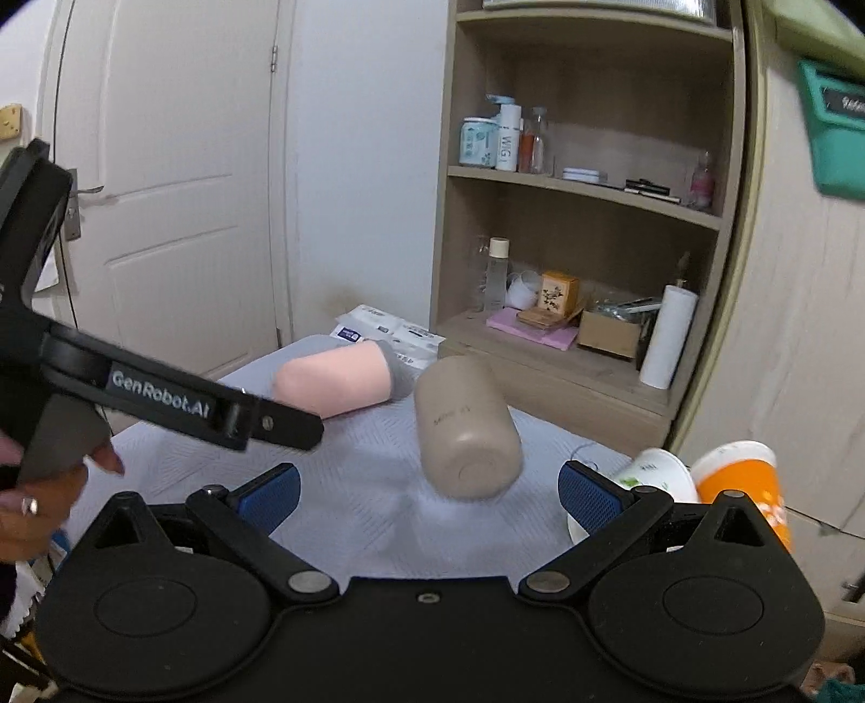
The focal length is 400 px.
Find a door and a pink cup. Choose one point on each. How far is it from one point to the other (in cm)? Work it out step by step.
Door: pixel (162, 189), depth ~ 88.9 cm
Pink cup: pixel (338, 381), depth ~ 34.3 cm
Difference in the image plane ~ 87.9 cm
Depth difference = 88.9 - 34.3 = 54.6 cm
Straight-line distance = sqrt(difference in the image plane**2 + depth difference**2) = sqrt(87.9**2 + 54.6**2) = 103.5 cm
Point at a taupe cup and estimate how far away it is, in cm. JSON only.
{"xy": [465, 427], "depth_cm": 26.2}
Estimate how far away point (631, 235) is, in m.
0.71
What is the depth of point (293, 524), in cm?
25.7
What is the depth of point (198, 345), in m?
1.20
